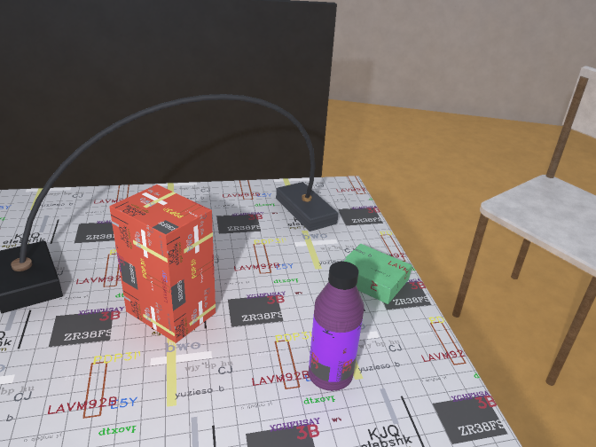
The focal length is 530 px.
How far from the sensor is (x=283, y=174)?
1356 mm

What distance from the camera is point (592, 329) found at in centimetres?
185.3

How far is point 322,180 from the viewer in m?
1.011

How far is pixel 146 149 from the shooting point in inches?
49.28

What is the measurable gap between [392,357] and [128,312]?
33.5 centimetres

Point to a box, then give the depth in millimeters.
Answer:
[165,260], 582 millimeters

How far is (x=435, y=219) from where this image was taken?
2426 millimetres

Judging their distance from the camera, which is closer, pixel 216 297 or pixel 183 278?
pixel 183 278

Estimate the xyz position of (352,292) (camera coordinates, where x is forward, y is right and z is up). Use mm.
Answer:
(538, 56, -70)

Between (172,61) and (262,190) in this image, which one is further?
(172,61)

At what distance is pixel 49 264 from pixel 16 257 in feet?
0.155

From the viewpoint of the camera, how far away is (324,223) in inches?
34.17

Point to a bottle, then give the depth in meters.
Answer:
(336, 329), 0.545 meters

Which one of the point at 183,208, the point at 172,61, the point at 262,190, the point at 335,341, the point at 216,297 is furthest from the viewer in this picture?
the point at 172,61

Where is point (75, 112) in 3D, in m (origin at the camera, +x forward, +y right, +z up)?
(1.176, -0.475, 0.239)

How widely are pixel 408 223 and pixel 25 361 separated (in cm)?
194.6

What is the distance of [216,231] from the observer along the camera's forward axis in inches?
33.47

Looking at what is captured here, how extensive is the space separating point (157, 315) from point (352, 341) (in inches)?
9.42

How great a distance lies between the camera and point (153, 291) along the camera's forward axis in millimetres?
625
